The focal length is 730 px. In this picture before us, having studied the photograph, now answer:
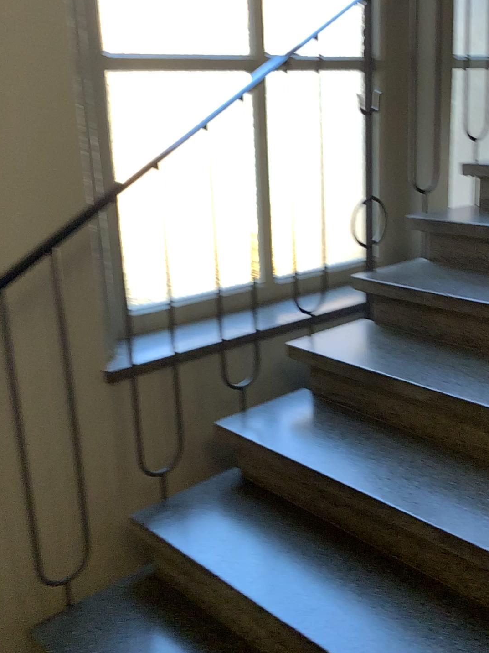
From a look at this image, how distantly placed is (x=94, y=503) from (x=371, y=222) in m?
1.52

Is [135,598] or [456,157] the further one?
[456,157]

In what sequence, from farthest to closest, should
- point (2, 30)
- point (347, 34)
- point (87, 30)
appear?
point (347, 34), point (87, 30), point (2, 30)

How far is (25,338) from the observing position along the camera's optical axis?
206 centimetres

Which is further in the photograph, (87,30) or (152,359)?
(152,359)

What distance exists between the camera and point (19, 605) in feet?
7.22

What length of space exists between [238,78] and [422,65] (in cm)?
84

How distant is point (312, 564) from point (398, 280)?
99cm

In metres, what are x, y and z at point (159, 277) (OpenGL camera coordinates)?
(-0.30, 0.17, -2.57)

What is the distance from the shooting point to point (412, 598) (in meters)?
1.60

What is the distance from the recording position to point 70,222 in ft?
6.53

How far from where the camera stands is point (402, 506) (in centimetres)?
169

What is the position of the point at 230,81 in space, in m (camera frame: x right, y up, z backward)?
(-0.05, 0.86, -2.54)

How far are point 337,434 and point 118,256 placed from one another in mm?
841

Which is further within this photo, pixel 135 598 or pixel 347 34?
pixel 347 34

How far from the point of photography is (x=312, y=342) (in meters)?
2.27

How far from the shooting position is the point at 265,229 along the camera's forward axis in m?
2.78

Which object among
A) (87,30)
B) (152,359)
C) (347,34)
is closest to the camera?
(87,30)

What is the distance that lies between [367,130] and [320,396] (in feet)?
4.09

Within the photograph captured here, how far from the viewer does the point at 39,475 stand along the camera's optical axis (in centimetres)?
216

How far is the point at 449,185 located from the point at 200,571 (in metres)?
1.77

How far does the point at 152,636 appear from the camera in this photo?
179 cm

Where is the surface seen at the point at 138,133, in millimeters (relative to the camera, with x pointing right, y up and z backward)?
(-349, 636, -2393)
